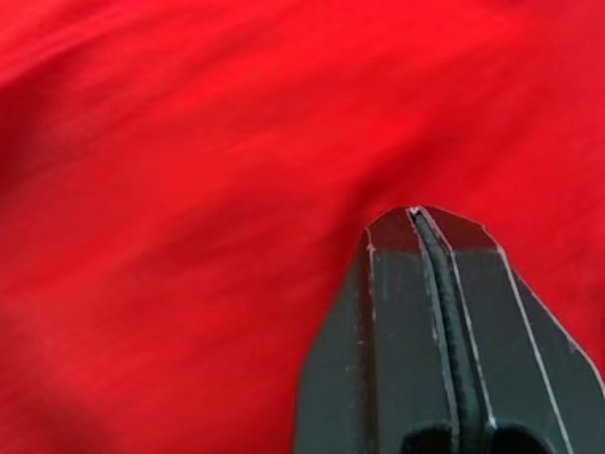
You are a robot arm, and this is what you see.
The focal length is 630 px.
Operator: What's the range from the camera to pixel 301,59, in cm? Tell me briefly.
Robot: The depth of pixel 301,59 is 10.4 centimetres.
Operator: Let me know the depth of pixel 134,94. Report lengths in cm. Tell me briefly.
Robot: From where the picture was taken, pixel 134,94 is about 10.2 centimetres away.
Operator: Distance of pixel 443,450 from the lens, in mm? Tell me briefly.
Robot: Pixel 443,450 is at a depth of 57 millimetres.
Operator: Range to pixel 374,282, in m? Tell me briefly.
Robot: Measured from the camera, pixel 374,282 is 0.069 metres away.
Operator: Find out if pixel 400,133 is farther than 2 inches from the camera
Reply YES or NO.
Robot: YES
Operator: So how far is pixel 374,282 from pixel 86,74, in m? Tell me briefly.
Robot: Pixel 374,282 and pixel 86,74 are 0.062 metres apart.
